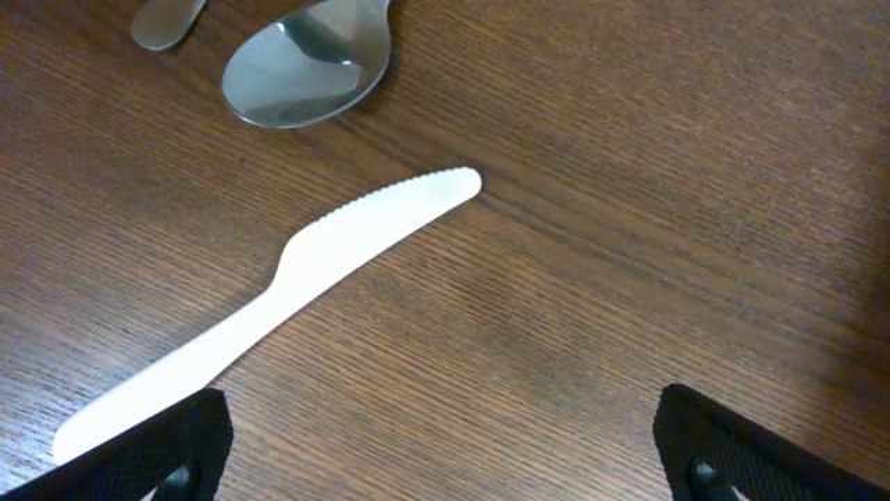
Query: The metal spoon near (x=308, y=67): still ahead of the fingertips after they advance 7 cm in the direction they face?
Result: Yep
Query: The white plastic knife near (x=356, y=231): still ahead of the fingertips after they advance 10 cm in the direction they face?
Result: Nope
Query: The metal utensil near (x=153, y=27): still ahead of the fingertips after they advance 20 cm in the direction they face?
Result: Nope
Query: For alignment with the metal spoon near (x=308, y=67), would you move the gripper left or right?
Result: Left
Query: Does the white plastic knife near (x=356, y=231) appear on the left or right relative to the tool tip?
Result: Left
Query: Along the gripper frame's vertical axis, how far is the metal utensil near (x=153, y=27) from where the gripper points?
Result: Up 7.4 cm
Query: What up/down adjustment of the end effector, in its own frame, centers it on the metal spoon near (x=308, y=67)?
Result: Up 6.0 cm
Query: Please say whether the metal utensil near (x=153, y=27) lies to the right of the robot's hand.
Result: Nope
